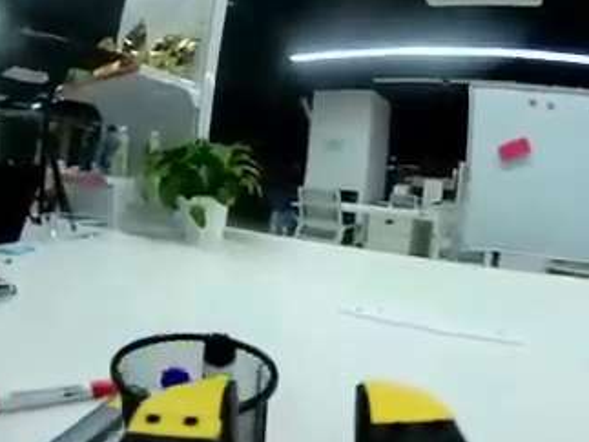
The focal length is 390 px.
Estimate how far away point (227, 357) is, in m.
0.14
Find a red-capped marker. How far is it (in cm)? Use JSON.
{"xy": [30, 399], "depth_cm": 21.9}
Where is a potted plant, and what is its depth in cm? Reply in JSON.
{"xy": [199, 178], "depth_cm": 101.1}
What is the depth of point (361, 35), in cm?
380.6
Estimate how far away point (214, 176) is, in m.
1.02
